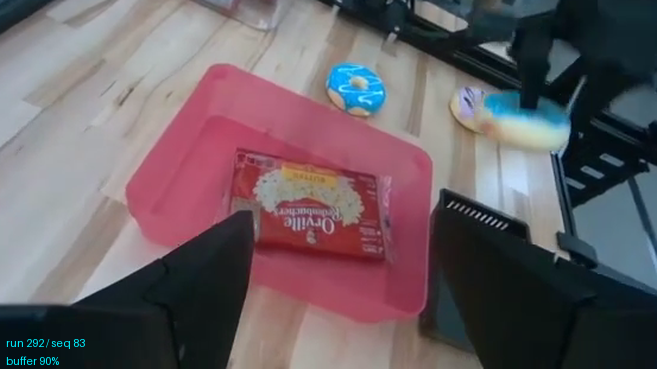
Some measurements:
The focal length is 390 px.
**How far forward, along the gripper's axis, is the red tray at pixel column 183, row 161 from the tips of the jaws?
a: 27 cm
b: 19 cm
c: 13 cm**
a: 27 cm

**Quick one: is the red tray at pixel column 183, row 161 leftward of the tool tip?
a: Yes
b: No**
a: Yes

